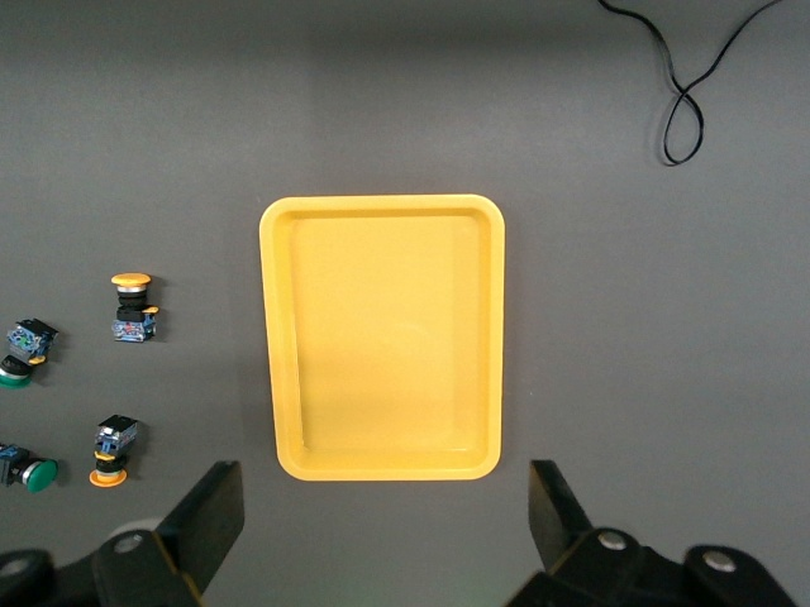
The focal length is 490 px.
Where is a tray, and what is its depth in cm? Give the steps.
Pixel: (384, 285)
Endpoints: (382, 196), (382, 479)
Size in the image = 479 − 196 = 283 px
Real size ≈ 33.4 cm
Depth = focal length × real size / size in the image = 490 × 33.4 / 283 = 57.8 cm
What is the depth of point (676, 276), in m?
0.558
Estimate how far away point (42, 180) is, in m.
0.558
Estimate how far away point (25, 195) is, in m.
0.563
